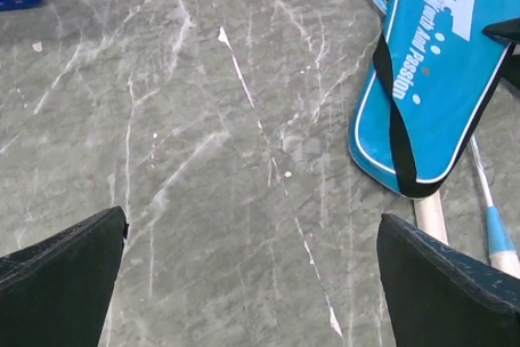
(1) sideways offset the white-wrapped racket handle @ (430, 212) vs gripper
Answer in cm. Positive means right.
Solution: 16.1
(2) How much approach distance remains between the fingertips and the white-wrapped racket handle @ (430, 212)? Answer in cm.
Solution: 16.1
